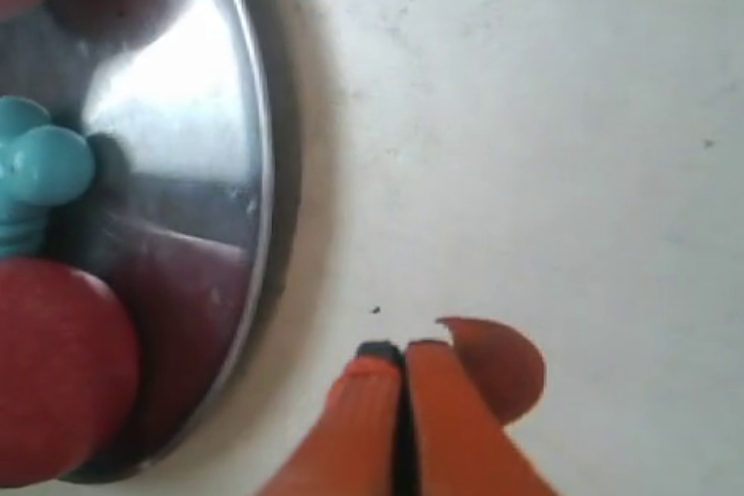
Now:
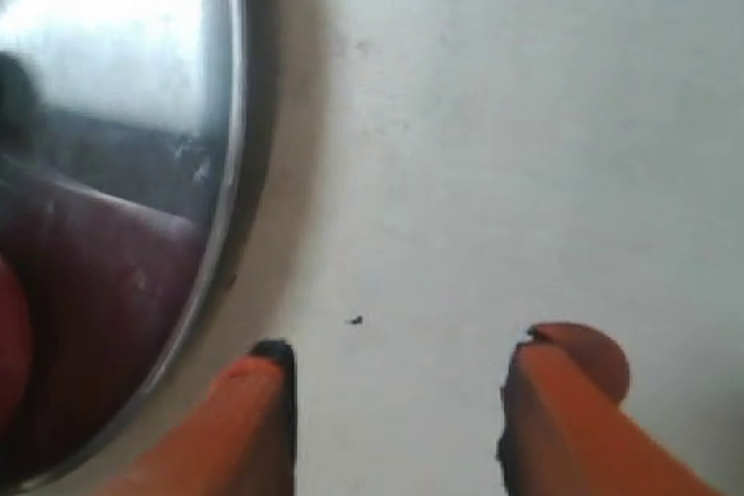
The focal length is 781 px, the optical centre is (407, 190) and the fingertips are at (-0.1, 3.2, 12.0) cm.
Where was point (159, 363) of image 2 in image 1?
[231, 357]
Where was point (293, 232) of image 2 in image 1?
[322, 246]
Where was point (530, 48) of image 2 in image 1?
[476, 83]
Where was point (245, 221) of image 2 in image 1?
[287, 242]
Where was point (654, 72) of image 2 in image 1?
[563, 91]
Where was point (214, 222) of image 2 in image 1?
[259, 244]
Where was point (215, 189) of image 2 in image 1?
[260, 219]
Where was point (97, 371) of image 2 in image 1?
[187, 371]
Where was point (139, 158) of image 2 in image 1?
[206, 202]
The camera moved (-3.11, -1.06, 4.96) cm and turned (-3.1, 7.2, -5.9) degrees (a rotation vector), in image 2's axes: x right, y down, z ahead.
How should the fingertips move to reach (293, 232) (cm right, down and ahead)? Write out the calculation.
Match in image 1: (322, 246)
Lens distortion: small
With the camera's turn undone = (322, 246) rotated by (3.1, -7.2, 5.9) degrees = (218, 190)
Shift in x = 218 - 293 = -75 px
Pixels from centre = 218 - 407 = -189 px
Depth = (focal length · move right - pixels from centre · move ahead) / shift = (781 · (-3.11) - (-189) · 4.96) / (-75) = (-2428.91 - (-937.44)) / (-75) = -1491.47 / (-75) = 19.9 cm
Right of the camera = (x - centre x) · depth / focal length = (293 - 407) · 19.9 / 781 = -2.9 cm
Down from the camera = (y - centre y) · depth / focal length = (232 - 190) · 19.9 / 781 = 1.1 cm
Offset = (right, down, depth) - fingertips = (-2.9, 1.1, 19.9) - (-0.1, 3.2, 12.0) = (-2.8, -2.1, 7.9) cm
Would the fingertips close on that exact spot? no
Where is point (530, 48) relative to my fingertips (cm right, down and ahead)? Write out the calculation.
Match in image 1: (476, 83)
Lens distortion: small
With the camera's turn undone = (476, 83) rotated by (3.1, -7.2, 5.9) degrees = (391, 43)
Shift in x = 391 - 530 = -139 px
Pixels from centre = 391 - 407 = -16 px
Depth = (focal length · move right - pixels from centre · move ahead) / shift = (781 · (-3.11) - (-16) · 4.96) / (-139) = (-2428.91 - (-79.36)) / (-139) = -2349.55 / (-139) = 16.9 cm
Right of the camera = (x - centre x) · depth / focal length = (530 - 407) · 16.9 / 781 = 2.7 cm
Down from the camera = (y - centre y) · depth / focal length = (48 - 190) · 16.9 / 781 = -3.1 cm
Offset = (right, down, depth) - fingertips = (2.7, -3.1, 16.9) - (-0.1, 3.2, 12.0) = (2.8, -6.3, 4.9) cm
Would the fingertips close on that exact spot? no
